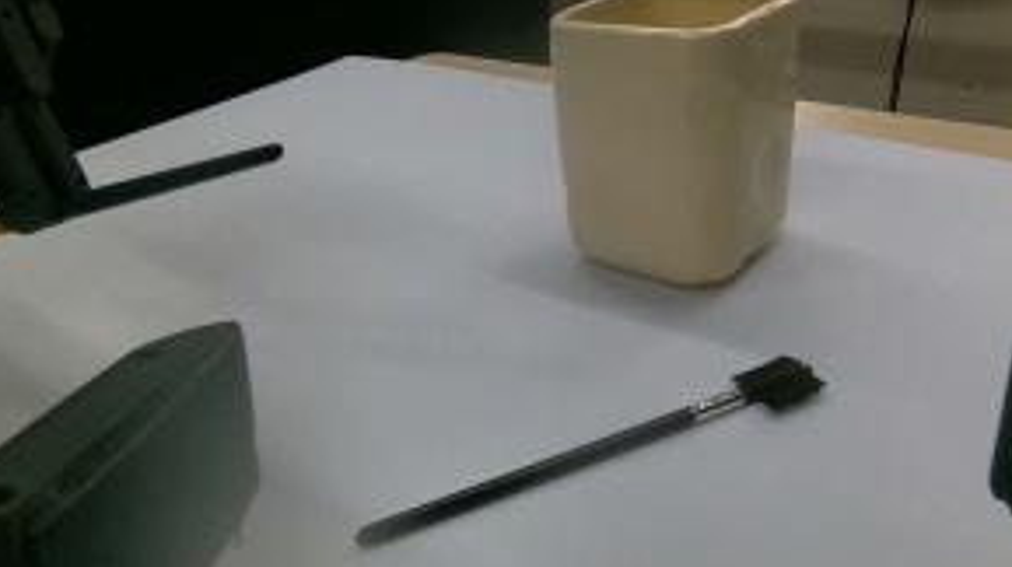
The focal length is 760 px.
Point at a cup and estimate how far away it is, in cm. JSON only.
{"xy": [674, 50], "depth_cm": 26.9}
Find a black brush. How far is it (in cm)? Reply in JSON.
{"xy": [772, 386], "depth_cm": 26.6}
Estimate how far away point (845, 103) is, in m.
1.525
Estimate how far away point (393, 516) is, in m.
0.233
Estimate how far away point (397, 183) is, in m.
0.457
